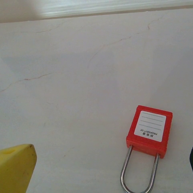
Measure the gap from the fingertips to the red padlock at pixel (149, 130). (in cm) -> 7.4 centimeters.
